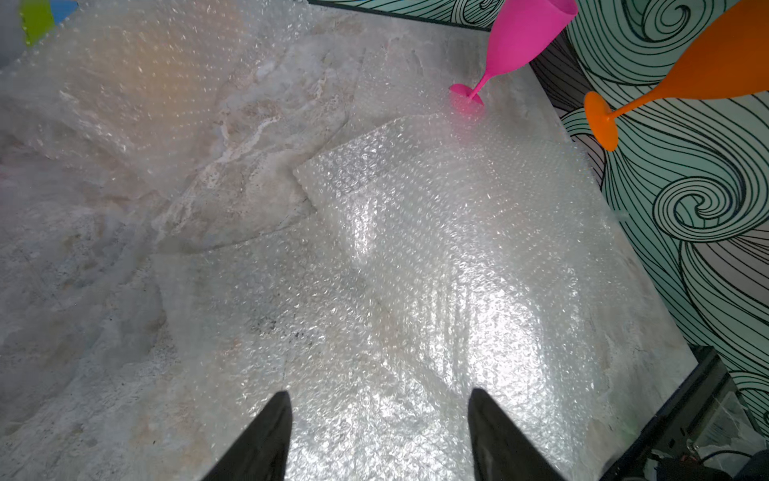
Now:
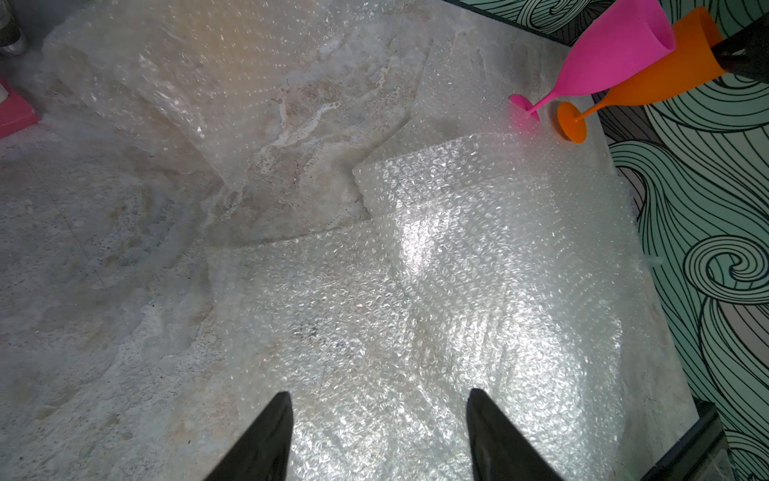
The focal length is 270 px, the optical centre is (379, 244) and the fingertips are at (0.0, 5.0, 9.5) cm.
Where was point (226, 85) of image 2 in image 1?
[150, 109]
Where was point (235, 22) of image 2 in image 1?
[153, 55]
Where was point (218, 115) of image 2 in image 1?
[145, 135]
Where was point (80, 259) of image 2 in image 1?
[38, 286]
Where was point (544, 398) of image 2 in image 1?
[502, 352]
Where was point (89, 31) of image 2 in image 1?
[15, 79]
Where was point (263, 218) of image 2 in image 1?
[213, 228]
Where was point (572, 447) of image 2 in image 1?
[538, 395]
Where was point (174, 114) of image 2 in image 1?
[99, 137]
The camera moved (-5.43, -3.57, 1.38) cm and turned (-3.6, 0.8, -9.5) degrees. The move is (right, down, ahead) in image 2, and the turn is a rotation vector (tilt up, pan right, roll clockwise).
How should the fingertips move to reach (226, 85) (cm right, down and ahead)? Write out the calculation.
Same point in image 1: (150, 109)
Lens distortion: small
With the camera's turn undone = (150, 109) rotated by (3.6, -0.8, 9.5) degrees = (163, 47)
Disparity in x = 163 - 226 = -63 px
Pixels from centre = 163 - 379 = -216 px
Depth = (focal length * move right - pixels from centre * move ahead) / disparity = (270 * (-5.43) - (-216) * 1.38) / (-63) = (-1466.1 - (-298.08)) / (-63) = -1168.02 / (-63) = 18.5 cm
Right of the camera ~ -10.5 cm
Down from the camera ~ -10.2 cm
Offset = (right, down, depth) - fingertips = (-10.5, -10.2, 18.5) - (0.0, 5.0, 9.5) = (-10.5, -15.2, 9.0) cm
Between the fingers? no
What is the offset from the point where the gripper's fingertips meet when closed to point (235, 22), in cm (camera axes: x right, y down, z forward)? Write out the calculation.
Same point in image 1: (153, 55)
Lens distortion: small
With the camera's turn undone = (153, 55) rotated by (3.6, -0.8, 9.5) degrees = (172, -12)
Disparity in x = 172 - 235 = -63 px
Pixels from centre = 172 - 379 = -207 px
Depth = (focal length * move right - pixels from centre * move ahead) / disparity = (270 * (-5.43) - (-207) * 1.38) / (-63) = (-1466.1 - (-285.66)) / (-63) = -1180.44 / (-63) = 18.7 cm
Right of the camera ~ -10.0 cm
Down from the camera ~ -14.5 cm
Offset = (right, down, depth) - fingertips = (-10.0, -14.5, 18.7) - (0.0, 5.0, 9.5) = (-10.0, -19.5, 9.2) cm
Between the fingers? no
